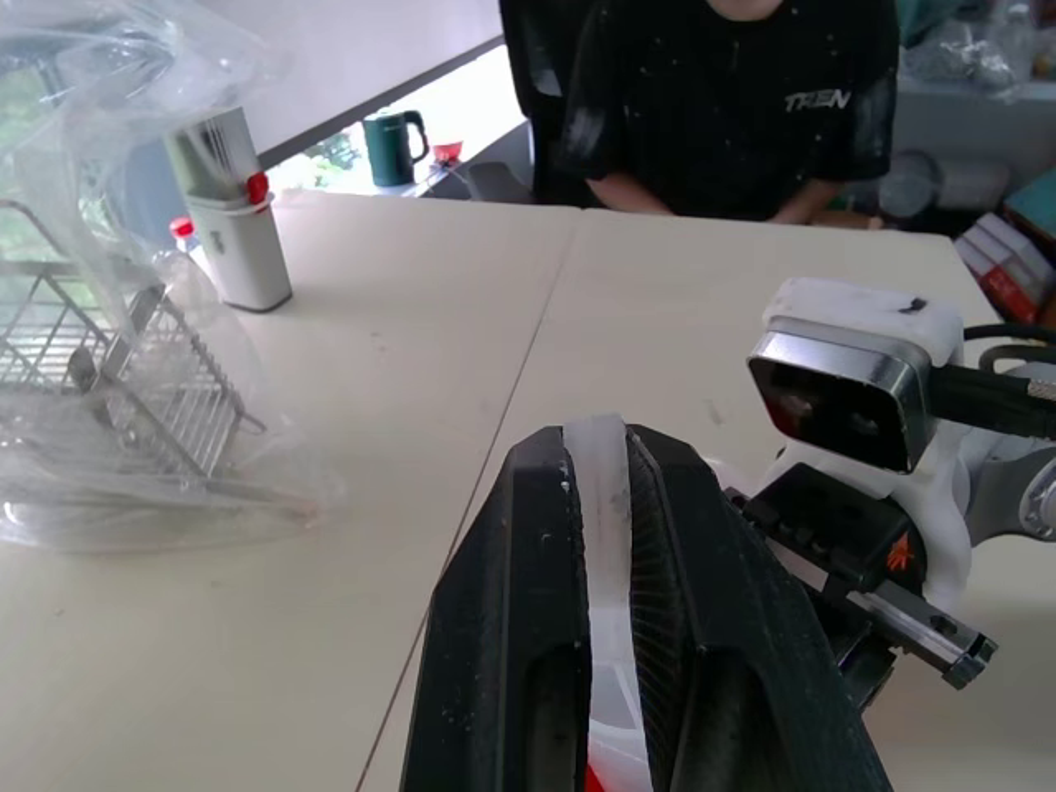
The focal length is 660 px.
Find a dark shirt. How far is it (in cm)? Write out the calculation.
Position in the image: (726, 98)
Endpoints: (566, 112), (895, 112)
Span in pixels = 895 − 566 = 329 px
Physical span ≈ 47.1 cm
Depth = focal length × physical span / span in pixels = 660 × 47.1 / 329 = 94.5 cm
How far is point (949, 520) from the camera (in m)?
0.185
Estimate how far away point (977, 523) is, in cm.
23.4
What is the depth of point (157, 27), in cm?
27.8
